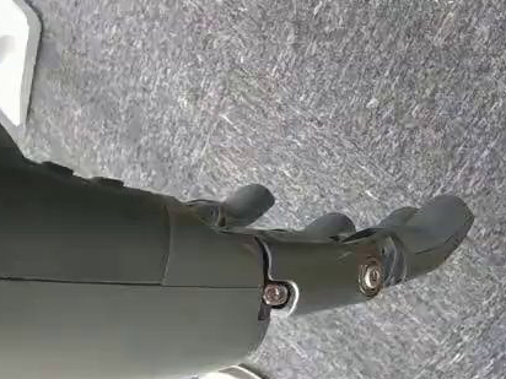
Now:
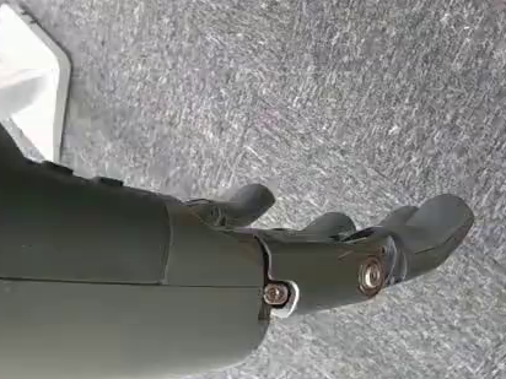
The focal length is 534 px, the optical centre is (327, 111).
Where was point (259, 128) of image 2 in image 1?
[236, 96]
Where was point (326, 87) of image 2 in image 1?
[305, 57]
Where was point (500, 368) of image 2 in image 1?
[465, 340]
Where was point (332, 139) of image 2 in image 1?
[309, 110]
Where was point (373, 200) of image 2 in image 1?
[348, 172]
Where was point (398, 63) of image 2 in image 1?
[380, 35]
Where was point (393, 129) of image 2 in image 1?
[372, 102]
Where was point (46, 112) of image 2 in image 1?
[13, 73]
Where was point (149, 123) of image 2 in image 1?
[121, 88]
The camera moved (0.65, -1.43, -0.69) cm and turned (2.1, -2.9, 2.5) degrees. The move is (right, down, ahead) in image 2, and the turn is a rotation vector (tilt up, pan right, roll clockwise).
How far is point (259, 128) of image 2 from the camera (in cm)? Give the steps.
Match in image 1: (236, 96)
Lens distortion: small
With the camera's turn undone = (236, 96) rotated by (-2.1, 2.9, -2.5) degrees = (263, 119)
Parallax in y = 119 − 128 = -9 px, too small to triangulate
Depth ≈ 91.6 cm
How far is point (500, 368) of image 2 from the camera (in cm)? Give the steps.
Match in image 1: (465, 340)
Lens distortion: small
With the camera's turn undone = (465, 340) rotated by (-2.1, 2.9, -2.5) degrees = (507, 360)
Parallax in y = 360 − 368 = -8 px, too small to triangulate
Depth ≈ 75.1 cm
